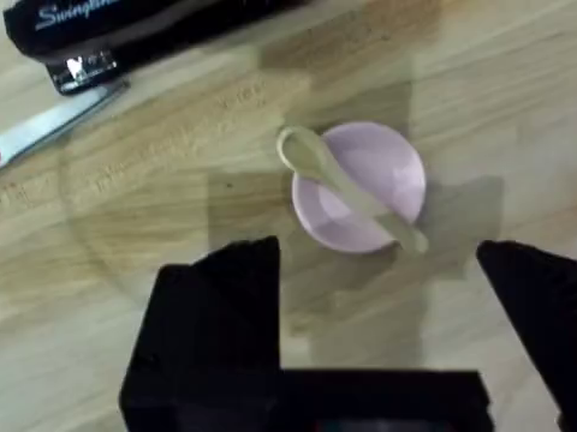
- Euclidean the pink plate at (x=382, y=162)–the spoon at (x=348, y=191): 1.1 in
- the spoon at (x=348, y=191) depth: 10.3 in
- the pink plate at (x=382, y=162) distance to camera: 10.3 in
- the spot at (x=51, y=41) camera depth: 7.7 in
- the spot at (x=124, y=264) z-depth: 11.0 in
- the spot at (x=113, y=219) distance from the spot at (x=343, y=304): 6.2 in
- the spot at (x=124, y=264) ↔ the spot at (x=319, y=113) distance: 6.1 in
